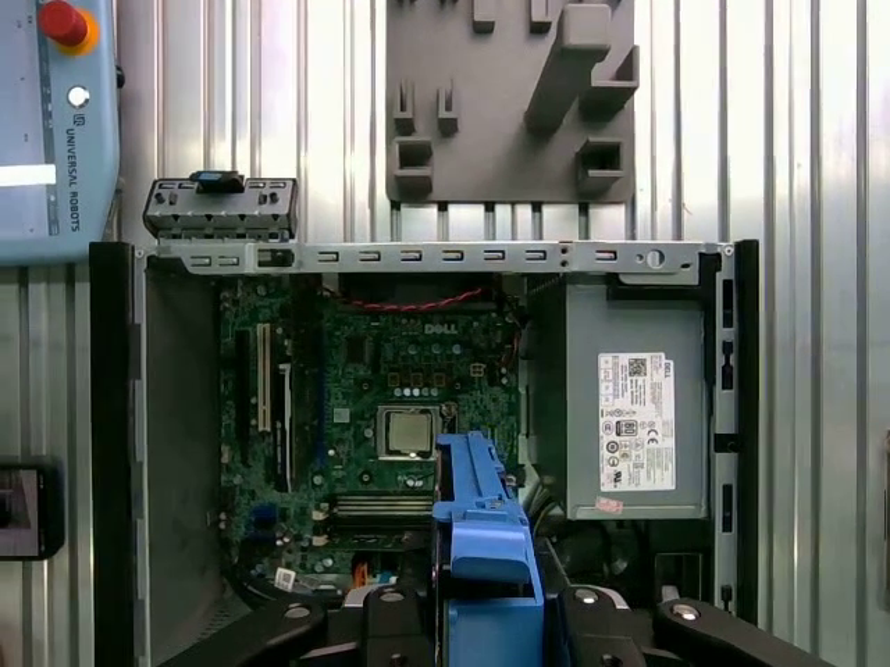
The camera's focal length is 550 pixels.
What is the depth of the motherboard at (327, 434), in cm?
44.7
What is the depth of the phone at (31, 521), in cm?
45.9
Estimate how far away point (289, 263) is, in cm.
29.1
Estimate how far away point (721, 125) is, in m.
0.465
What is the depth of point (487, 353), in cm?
44.6
